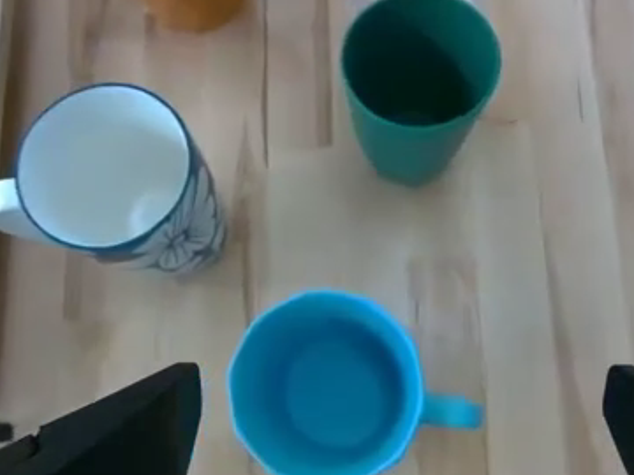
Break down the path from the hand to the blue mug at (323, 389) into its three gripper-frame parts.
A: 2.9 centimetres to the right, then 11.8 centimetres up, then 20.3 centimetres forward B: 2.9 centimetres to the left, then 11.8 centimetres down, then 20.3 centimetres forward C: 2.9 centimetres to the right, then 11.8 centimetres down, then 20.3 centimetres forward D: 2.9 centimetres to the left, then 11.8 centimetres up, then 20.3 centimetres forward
B
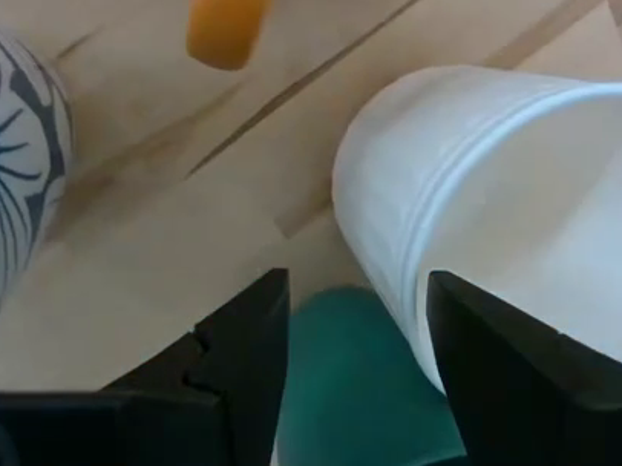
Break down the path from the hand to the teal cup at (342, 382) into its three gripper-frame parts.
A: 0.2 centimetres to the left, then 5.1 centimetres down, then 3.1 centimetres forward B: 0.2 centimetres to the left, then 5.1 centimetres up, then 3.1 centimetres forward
A
